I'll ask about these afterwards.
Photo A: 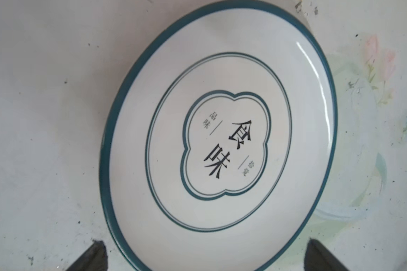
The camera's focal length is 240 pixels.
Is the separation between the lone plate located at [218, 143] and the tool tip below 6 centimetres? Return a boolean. False
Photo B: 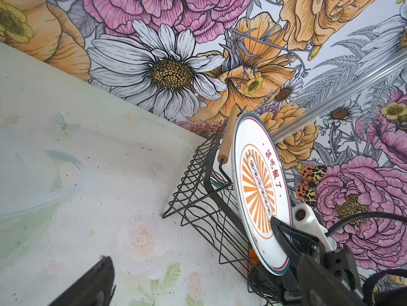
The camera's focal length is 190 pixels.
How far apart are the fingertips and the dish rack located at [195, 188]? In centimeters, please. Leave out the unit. 44.2
